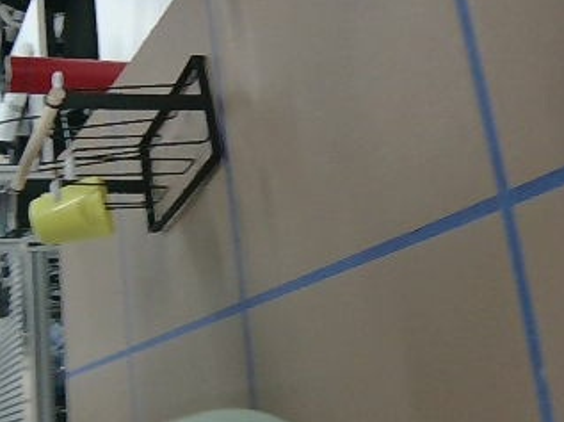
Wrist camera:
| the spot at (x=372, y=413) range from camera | 65.0 cm |
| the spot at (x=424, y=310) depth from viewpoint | 58.5 cm |
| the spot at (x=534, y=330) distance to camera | 48.9 cm |
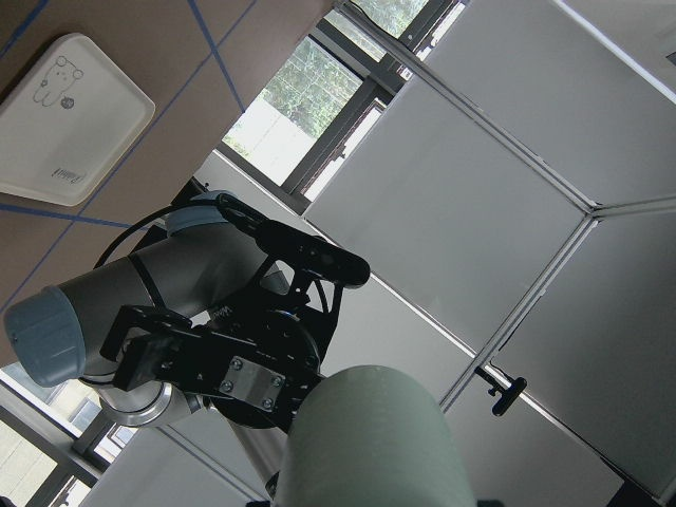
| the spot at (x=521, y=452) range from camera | 245.6 cm |
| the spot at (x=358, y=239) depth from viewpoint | 190.4 cm |
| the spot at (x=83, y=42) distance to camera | 58.0 cm |
